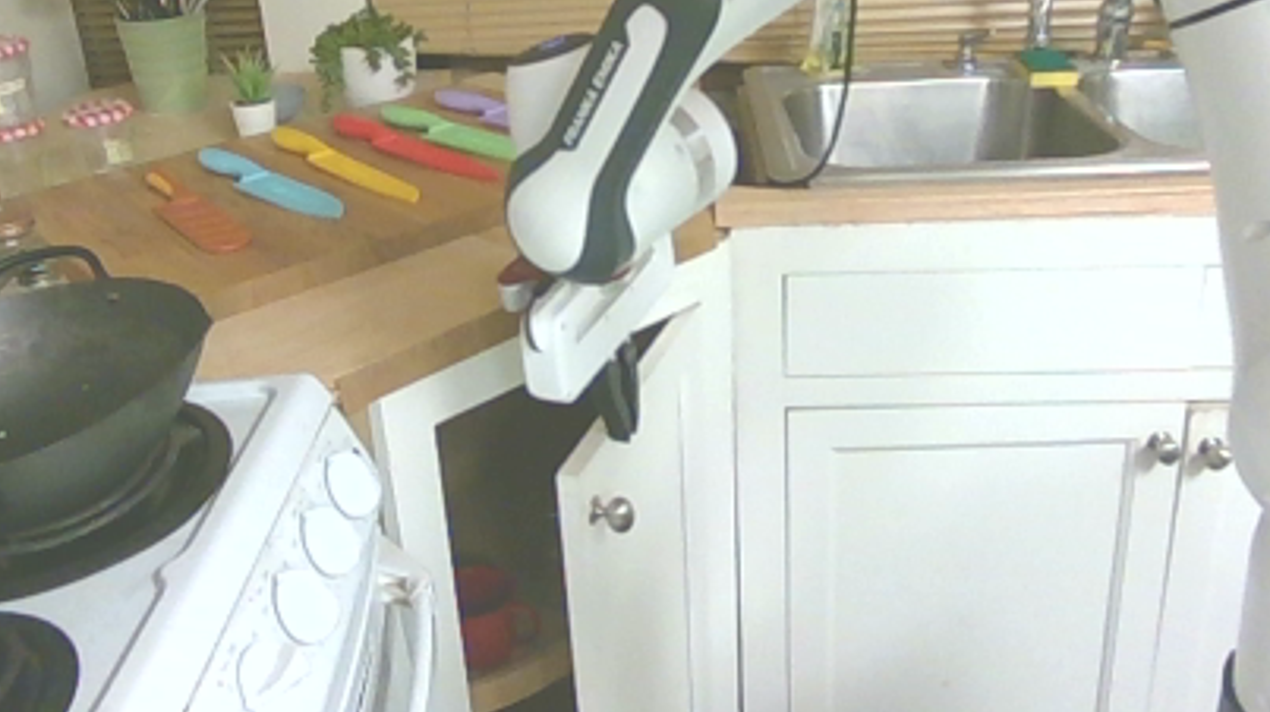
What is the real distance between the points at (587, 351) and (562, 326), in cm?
4.5
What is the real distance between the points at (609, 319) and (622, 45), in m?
0.321
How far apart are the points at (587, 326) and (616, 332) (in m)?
0.045
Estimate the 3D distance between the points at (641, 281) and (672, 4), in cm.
37.3
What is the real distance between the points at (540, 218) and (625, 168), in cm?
7.5
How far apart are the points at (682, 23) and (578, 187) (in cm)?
13.5
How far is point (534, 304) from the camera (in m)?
0.934
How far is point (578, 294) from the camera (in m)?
0.959
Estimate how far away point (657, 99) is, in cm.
73.7
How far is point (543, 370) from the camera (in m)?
0.943
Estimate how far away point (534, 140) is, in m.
0.914
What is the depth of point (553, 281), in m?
0.954
